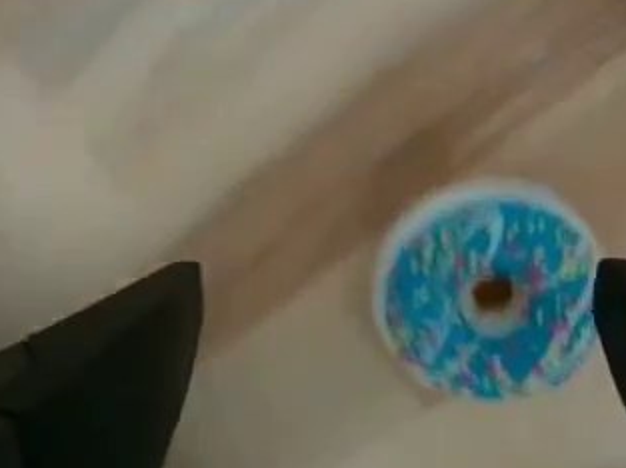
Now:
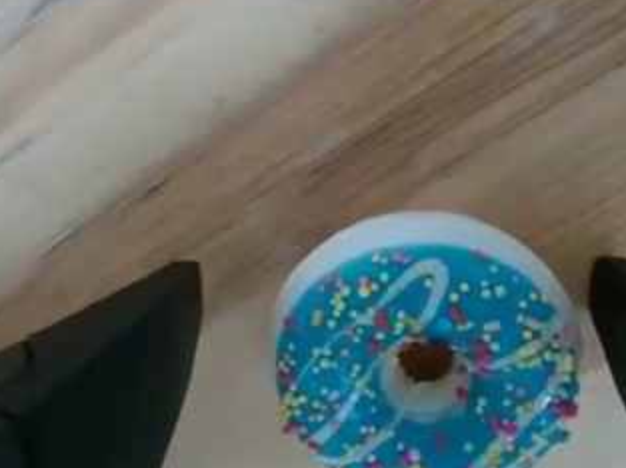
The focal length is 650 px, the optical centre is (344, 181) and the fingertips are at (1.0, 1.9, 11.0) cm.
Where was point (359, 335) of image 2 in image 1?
[446, 275]
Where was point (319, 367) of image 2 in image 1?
[419, 303]
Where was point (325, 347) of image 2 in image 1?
[422, 288]
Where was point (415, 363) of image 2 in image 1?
[485, 295]
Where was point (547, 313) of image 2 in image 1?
[575, 238]
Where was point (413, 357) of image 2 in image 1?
[482, 291]
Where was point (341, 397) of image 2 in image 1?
[439, 325]
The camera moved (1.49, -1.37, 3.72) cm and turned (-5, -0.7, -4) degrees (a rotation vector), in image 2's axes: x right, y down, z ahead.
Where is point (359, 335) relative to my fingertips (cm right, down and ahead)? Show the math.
In image 1: (446, 275)
Lens distortion: small
Without the rotation = (446, 275) rotated by (5, 0.7, 4) degrees = (448, 225)
Parallax in y = 225 - 335 = -110 px
Pixels from centre = 225 - 181 = 44 px
Depth = (focal length × move down - pixels from centre × move ahead) / parallax = (650 × (-1.37) - 44 × 3.72) / (-110) = (-890.5 - 163.68) / (-110) = -1054.18 / (-110) = 9.6 cm
Right of the camera = (x - centre x) × depth / focal length = (359 - 344) × 9.6 / 650 = 0.2 cm
Down from the camera = (y - centre y) × depth / focal length = (335 - 181) × 9.6 / 650 = 2.3 cm
From the fingertips = (right, down, depth) - fingertips = (0.2, 2.3, 9.6) - (1.0, 1.9, 11.0) = (-0.8, 0.4, -1.4) cm
Would the fingertips close on that exact spot? yes
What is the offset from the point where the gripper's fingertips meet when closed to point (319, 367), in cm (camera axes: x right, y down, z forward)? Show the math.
In image 1: (419, 303)
Lens distortion: small
Without the rotation = (419, 303) rotated by (5, 0.7, 4) degrees = (419, 250)
Parallax in y = 250 - 367 = -117 px
Pixels from centre = 250 - 181 = 69 px
Depth = (focal length × move down - pixels from centre × move ahead) / parallax = (650 × (-1.37) - 69 × 3.72) / (-117) = (-890.5 - 256.68) / (-117) = -1147.18 / (-117) = 9.8 cm
Right of the camera = (x - centre x) × depth / focal length = (319 - 344) × 9.8 / 650 = -0.4 cm
Down from the camera = (y - centre y) × depth / focal length = (367 - 181) × 9.8 / 650 = 2.8 cm
From the fingertips = (right, down, depth) - fingertips = (-0.4, 2.8, 9.8) - (1.0, 1.9, 11.0) = (-1.4, 0.9, -1.2) cm
Would the fingertips close on that exact spot? yes
